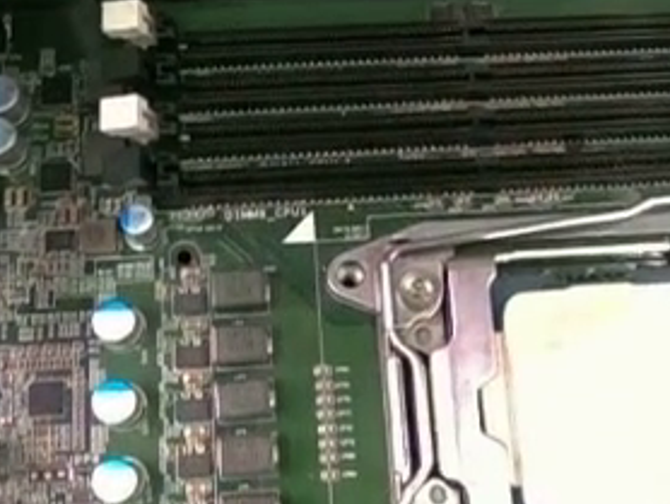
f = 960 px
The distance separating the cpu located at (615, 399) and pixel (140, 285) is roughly 9 centimetres.
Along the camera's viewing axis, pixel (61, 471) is 18 centimetres out.
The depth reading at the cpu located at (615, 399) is 18 centimetres.
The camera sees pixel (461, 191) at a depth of 19 centimetres.
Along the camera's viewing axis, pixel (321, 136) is 19 centimetres out.
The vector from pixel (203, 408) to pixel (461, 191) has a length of 7 centimetres.
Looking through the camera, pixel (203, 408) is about 18 centimetres away.
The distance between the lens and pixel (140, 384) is 18 centimetres.
